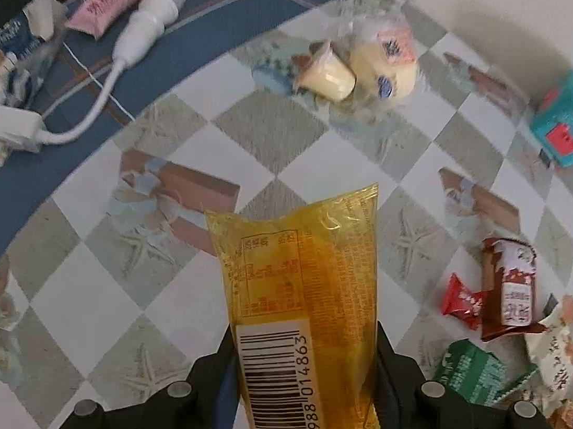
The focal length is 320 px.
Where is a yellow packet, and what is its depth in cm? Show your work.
Location: (299, 276)
Endpoints: (235, 343), (375, 321)
Size in pixels = sqrt((375 - 235)**2 + (343 - 321)**2) = 142 px
Physical size ~ 4.4 cm
Depth = focal length * physical size / size in pixels = 320 * 4.4 / 142 = 9.9 cm
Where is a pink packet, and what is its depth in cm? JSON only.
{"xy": [101, 14], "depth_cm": 20.3}
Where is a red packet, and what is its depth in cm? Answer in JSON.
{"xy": [464, 304], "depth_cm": 19.6}
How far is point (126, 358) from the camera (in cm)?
16.5
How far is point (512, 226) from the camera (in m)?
0.240
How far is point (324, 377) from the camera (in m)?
0.090
